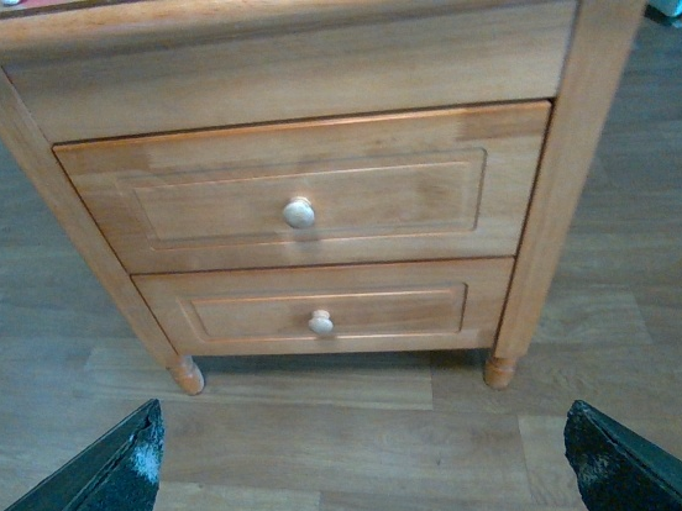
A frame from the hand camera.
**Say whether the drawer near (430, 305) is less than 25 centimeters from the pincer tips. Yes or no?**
No.

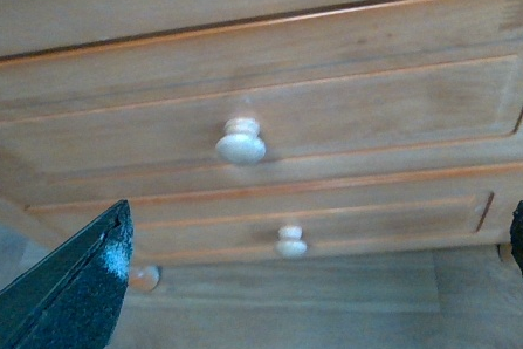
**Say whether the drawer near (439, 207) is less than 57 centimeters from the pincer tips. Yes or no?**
Yes.

